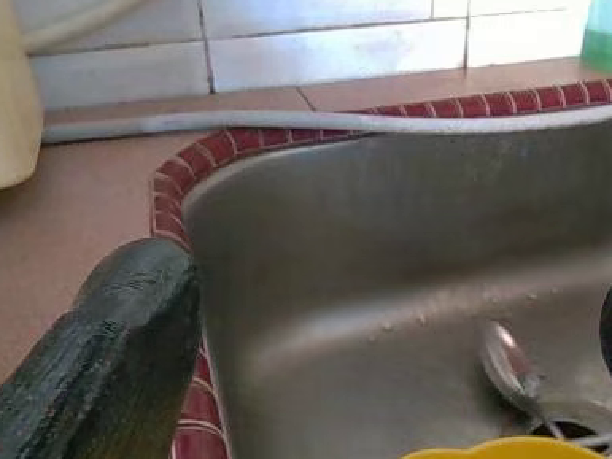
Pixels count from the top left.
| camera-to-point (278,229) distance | 40.0 cm. |
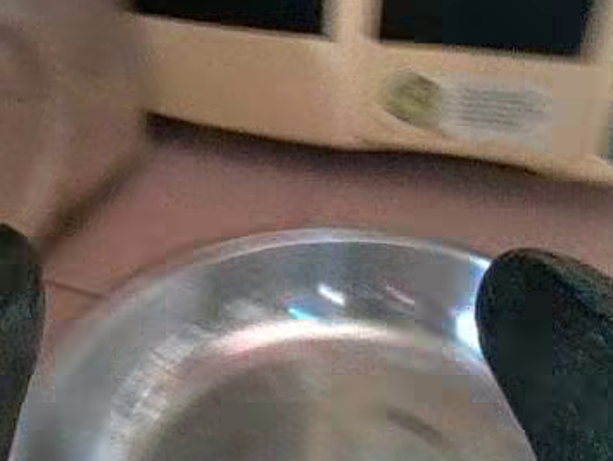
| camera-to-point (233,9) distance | 26.4 cm. |
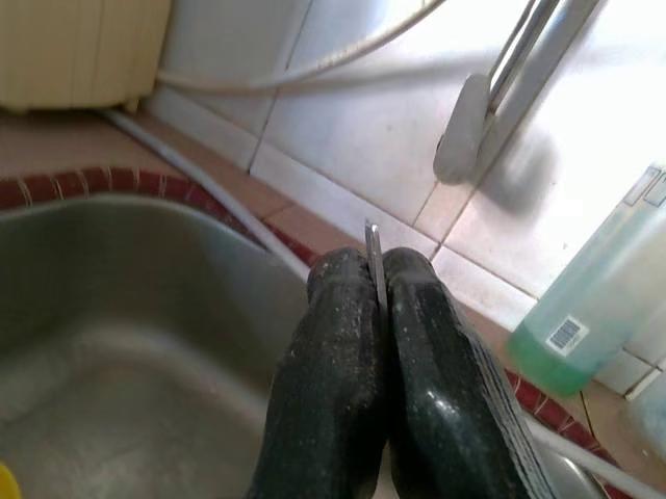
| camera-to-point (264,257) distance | 31.7 cm. |
